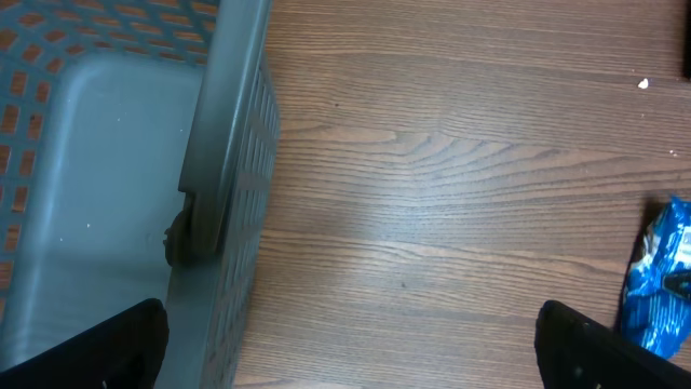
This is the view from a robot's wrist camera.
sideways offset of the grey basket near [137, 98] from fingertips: 9.2 inches to the left.
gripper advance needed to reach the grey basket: 12.8 inches.
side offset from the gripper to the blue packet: 13.2 inches to the right.
